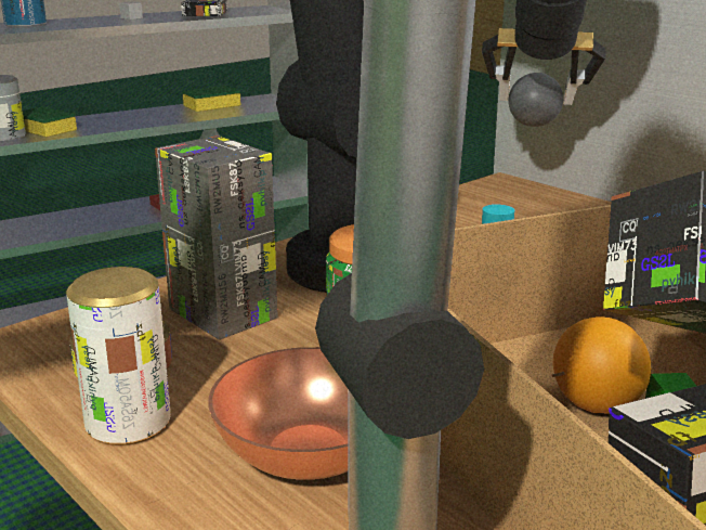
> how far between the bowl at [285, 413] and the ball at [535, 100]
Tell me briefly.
roughly 55.2 cm
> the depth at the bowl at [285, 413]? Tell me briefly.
Depth: 67.3 cm.
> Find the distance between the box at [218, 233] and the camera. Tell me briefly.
76.6 cm.
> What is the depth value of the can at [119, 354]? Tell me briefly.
I'd say 61.4 cm.
